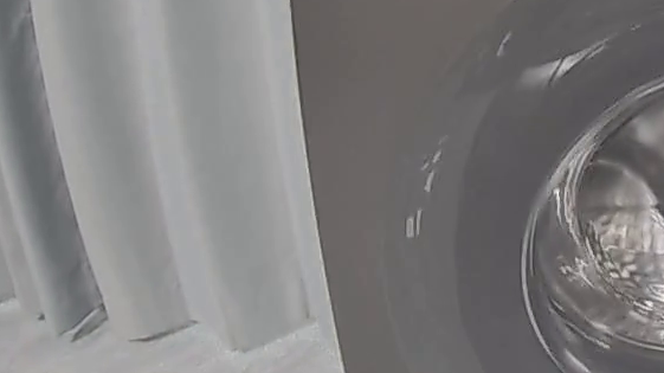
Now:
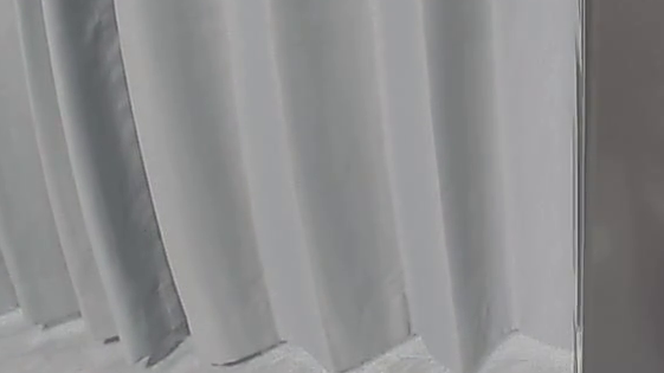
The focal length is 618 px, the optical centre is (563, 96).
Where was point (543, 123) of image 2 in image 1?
hidden
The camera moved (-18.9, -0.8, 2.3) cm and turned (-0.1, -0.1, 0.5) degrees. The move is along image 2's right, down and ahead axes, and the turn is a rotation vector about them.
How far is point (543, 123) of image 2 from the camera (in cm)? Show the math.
Same point in image 1: hidden, so can't triangulate
Depth by eye ≈ 86.6 cm
